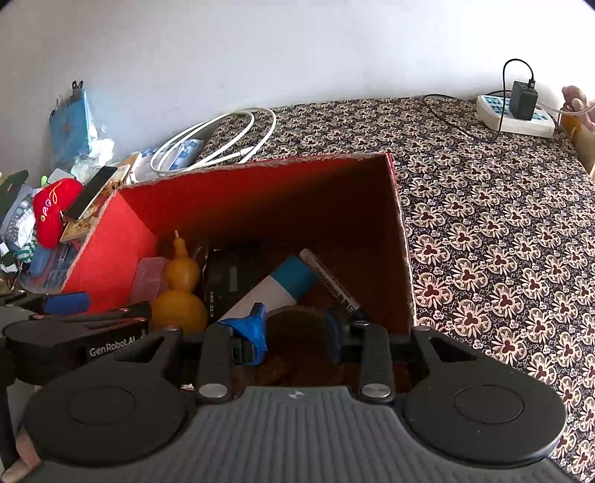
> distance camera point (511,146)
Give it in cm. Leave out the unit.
35
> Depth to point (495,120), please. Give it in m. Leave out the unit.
0.36
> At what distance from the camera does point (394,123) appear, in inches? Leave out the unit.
17
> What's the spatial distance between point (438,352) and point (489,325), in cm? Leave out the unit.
21
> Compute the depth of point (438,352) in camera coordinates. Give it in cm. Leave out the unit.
7
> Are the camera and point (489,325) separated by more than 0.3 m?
No.
